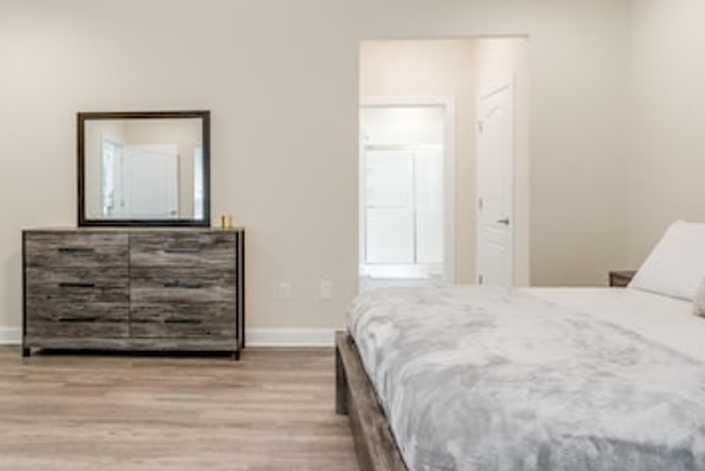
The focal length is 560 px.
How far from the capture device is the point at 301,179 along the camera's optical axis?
4.15m

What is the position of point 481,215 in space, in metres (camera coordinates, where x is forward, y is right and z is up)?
(5.35, 1.15, 0.20)

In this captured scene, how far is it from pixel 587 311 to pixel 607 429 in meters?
1.32

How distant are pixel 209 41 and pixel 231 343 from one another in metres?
2.22

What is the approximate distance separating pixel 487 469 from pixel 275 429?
1632 mm

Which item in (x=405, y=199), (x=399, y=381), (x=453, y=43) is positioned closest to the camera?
(x=399, y=381)

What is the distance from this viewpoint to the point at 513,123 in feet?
14.8

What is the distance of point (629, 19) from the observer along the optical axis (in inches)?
165

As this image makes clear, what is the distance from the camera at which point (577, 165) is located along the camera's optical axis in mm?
4274

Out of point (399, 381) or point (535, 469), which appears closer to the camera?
point (535, 469)

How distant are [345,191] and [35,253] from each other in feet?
7.37

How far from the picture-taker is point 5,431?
248cm

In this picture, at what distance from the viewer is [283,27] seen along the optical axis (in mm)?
4041

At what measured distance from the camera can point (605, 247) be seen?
432 centimetres

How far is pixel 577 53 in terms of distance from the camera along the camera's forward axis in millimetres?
4208

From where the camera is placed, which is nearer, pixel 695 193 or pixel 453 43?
pixel 695 193

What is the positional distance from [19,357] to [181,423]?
1.76 meters

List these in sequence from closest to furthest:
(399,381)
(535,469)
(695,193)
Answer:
1. (535,469)
2. (399,381)
3. (695,193)

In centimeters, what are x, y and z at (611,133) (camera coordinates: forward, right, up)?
(428, 183, 75)

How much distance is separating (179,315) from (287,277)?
858 millimetres

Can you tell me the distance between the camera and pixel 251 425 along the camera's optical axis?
269cm

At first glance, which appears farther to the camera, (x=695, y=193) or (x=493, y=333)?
(x=695, y=193)

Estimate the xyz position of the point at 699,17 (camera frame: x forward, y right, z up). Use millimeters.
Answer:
(3470, 1978, 1277)
